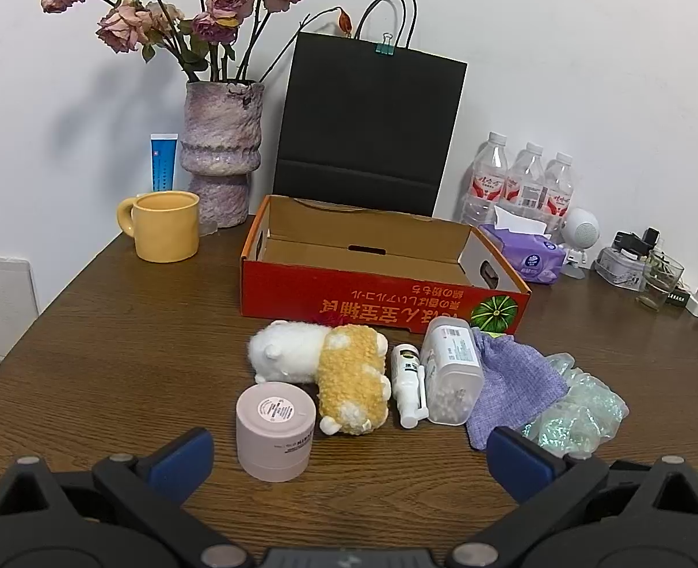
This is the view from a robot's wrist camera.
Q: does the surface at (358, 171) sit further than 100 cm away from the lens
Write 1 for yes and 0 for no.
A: 0
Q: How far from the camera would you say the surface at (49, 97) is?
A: 64.5 cm
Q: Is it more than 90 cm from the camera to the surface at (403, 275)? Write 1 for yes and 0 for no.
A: 0
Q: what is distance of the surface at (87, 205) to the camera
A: 75.7 cm
